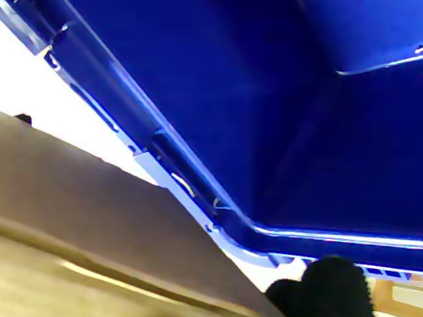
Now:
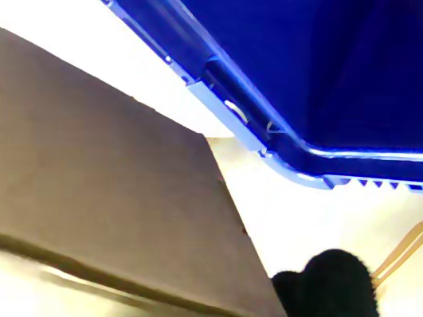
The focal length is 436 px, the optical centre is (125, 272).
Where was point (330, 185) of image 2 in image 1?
[274, 263]
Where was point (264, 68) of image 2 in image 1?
[210, 146]
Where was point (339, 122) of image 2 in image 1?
[283, 203]
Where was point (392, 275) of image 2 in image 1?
out of view
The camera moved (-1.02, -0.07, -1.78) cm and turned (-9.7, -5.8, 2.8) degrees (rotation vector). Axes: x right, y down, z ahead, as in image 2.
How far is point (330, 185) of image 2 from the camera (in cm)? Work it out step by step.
Same point in image 1: (274, 263)
Lens distortion: small
Corrected for the turn = (274, 263) rotated by (9.7, 5.8, -2.8) degrees = (326, 177)
Shift in y = 177 - 185 = -8 px, too small to triangulate
Depth ~ 28.1 cm
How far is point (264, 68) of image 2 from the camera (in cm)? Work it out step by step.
Same point in image 1: (210, 146)
Lens distortion: small
Corrected for the turn = (210, 146) rotated by (9.7, 5.8, -2.8) degrees = (256, 51)
Shift in y = 51 - 68 = -17 px
Pixels from centre = 51 - 272 = -221 px
Depth = (focal length * move down - pixels from centre * move ahead) / shift = (436 * (-0.07) - (-221) * (-1.78)) / (-17) = (-30.52 - 393.38) / (-17) = -423.9 / (-17) = 24.9 cm
